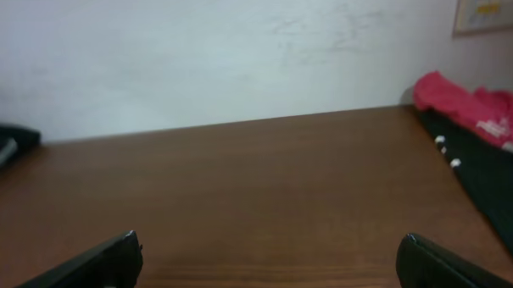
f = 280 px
The separation between the fingertips and the black garment at column 507, row 200 measures 0.356 metres.
